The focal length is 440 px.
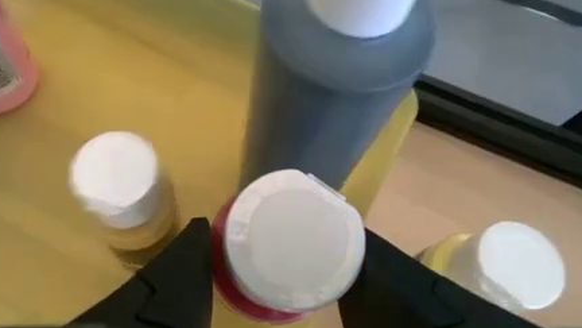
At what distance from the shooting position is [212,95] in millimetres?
265

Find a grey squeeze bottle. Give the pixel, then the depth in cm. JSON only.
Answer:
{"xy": [338, 73], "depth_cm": 11.4}

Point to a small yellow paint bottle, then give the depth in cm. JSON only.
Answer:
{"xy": [120, 188], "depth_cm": 12.9}

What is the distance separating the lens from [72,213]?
0.22m

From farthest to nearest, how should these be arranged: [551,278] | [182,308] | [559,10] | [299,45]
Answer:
[559,10] → [551,278] → [299,45] → [182,308]

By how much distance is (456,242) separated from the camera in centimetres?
16.6

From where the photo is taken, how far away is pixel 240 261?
0.08 meters

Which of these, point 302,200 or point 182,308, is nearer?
point 182,308

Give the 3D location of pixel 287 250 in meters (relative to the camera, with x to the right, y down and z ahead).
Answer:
(-0.001, 0.016, 0.083)

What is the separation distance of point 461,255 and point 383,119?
0.180 feet

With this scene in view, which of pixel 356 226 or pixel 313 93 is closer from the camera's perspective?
pixel 356 226

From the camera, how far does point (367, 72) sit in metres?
0.12

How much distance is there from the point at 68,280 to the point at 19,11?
0.18 m

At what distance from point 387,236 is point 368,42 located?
6.02 inches

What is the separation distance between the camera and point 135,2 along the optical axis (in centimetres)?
25.5

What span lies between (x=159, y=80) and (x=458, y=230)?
0.637 ft

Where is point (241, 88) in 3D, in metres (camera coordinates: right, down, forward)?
(-0.031, -0.046, 0.268)

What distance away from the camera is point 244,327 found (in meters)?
0.21

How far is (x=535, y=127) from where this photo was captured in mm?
268
